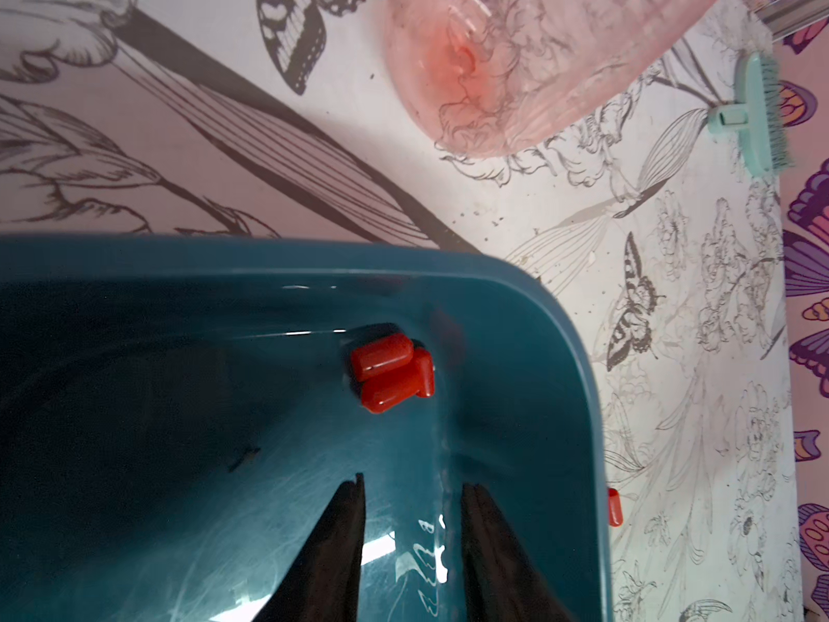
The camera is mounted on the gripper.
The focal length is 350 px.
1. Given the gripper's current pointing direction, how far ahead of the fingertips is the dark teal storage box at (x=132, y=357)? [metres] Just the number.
0.015
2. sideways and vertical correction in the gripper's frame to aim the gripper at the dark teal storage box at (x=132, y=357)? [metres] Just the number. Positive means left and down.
(0.075, -0.035)
